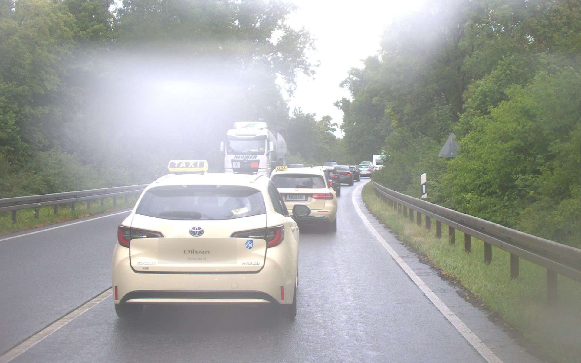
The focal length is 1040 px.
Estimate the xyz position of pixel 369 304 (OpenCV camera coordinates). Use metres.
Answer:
(0.90, 1.40, 11.48)

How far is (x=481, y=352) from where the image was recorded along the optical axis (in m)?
8.59

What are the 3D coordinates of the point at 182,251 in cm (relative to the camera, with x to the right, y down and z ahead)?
(-93, 64, 907)

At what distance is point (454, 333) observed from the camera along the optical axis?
31.3 feet

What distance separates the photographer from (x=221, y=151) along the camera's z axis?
79.6m

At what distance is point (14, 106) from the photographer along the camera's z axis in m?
35.6

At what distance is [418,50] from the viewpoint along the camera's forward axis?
54.5m

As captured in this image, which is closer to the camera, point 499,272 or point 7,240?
point 499,272

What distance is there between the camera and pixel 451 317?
10.4 m

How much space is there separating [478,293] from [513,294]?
1116 millimetres

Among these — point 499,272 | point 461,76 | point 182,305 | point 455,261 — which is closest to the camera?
point 182,305

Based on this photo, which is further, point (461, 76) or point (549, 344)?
point (461, 76)

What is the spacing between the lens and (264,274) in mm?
9023

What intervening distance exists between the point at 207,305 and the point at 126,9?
54.8m

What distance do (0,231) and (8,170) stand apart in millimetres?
6711

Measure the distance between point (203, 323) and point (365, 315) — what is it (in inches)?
75.8

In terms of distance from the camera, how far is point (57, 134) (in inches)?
1602

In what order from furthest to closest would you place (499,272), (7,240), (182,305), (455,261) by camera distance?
(7,240)
(455,261)
(499,272)
(182,305)

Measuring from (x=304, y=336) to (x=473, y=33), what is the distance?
140 ft

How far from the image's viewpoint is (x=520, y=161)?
25003mm

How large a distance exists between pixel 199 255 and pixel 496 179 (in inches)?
693

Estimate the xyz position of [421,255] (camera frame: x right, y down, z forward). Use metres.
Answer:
(2.30, 1.33, 18.00)

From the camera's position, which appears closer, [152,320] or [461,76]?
[152,320]
